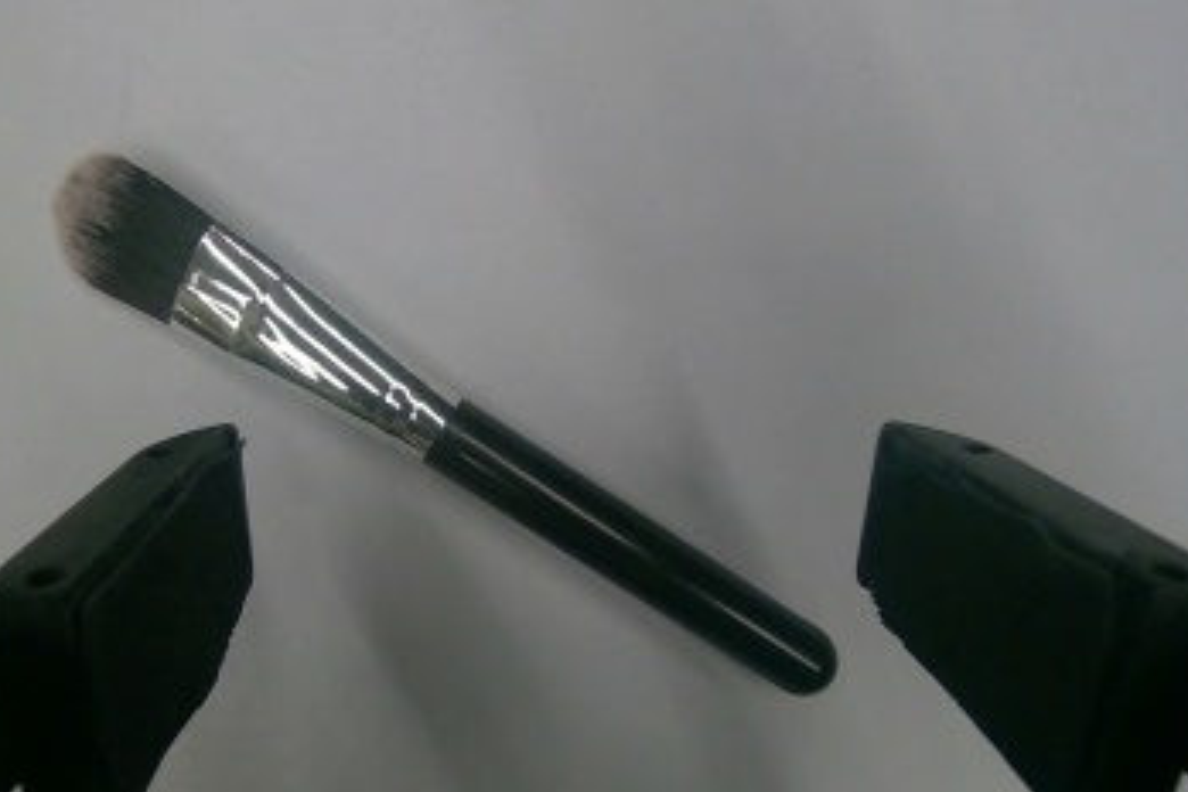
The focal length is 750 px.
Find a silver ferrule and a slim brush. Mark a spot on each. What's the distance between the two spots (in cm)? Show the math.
Silver ferrule: at (244, 305), depth ~ 11.7 cm
Slim brush: at (155, 250), depth ~ 11.2 cm
Offset across the image ~ 1.4 cm
Depth offset = 11.7 - 11.2 = 0.5 cm
Straight-line distance = sqrt(offset across the image**2 + depth offset**2) = sqrt(1.4**2 + 0.5**2) = 1.5 cm
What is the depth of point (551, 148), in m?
0.123
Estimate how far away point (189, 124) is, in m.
0.120
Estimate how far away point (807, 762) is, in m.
0.130
